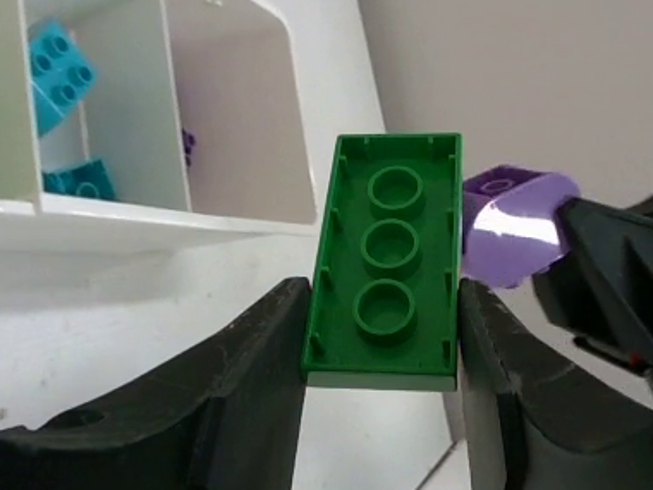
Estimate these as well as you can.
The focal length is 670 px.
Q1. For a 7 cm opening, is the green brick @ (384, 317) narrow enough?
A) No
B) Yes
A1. B)

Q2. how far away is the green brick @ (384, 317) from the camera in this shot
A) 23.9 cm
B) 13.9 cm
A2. B)

